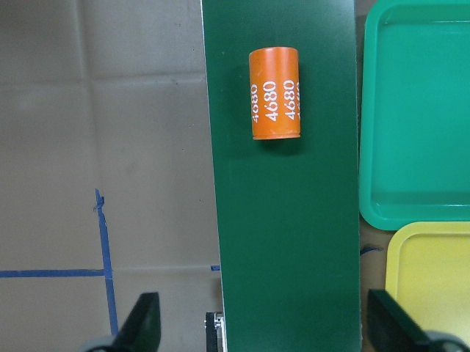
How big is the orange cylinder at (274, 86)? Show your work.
Physical size ≈ 7.9 cm
Opposite edges: (273, 47), (276, 138)
Apparent size = √((276 - 273)² + (138 - 47)²) = 91 px
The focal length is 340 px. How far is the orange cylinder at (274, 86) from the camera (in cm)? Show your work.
Distance = focal length × physical size / apparent size = 340 × 7.9 / 91 = 29.5 cm
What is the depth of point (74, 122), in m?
0.425
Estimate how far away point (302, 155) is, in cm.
34.7
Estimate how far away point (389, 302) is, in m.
0.131
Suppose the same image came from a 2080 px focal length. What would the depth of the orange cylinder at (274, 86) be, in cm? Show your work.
Distance = focal length × physical size / apparent size = 2080 × 7.9 / 91 = 180.6 cm
